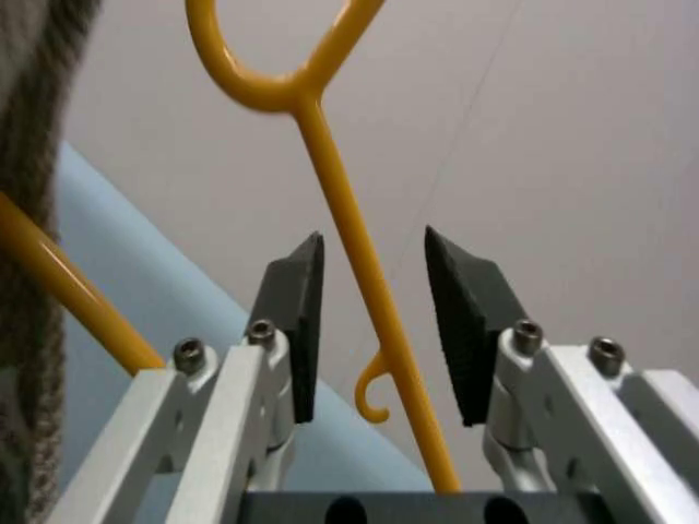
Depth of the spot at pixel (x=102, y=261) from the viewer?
23.8 in

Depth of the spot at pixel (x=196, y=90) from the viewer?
30.1 in

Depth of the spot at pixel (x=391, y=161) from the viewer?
26.8 in

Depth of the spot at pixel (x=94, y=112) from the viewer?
31.4 in

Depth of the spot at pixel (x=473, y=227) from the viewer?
25.3 in

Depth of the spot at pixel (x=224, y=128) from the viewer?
29.5 in

